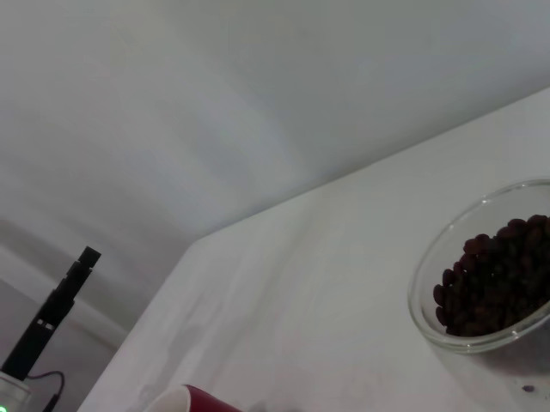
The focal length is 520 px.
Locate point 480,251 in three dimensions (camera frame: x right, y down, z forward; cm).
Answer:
(9.0, 2.0, 23.5)

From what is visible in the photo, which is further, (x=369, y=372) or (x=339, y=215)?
(x=339, y=215)

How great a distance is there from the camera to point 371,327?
358 mm

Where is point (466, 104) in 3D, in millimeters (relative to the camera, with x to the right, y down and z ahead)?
(164, -91, 464)

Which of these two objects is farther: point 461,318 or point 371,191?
point 371,191

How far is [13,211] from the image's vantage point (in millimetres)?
1096

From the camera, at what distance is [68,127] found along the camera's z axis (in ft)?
2.480

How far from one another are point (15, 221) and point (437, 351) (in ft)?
3.501

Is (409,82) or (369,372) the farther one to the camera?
(409,82)

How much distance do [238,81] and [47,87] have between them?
30.4cm

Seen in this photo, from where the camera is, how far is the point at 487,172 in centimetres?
37.5

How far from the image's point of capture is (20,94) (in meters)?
0.741

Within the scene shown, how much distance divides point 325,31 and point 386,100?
8.8 centimetres

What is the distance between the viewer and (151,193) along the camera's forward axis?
808mm

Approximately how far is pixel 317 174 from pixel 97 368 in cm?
108.2

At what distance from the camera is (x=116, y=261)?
1.068 m

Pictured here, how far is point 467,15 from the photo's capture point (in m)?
0.407
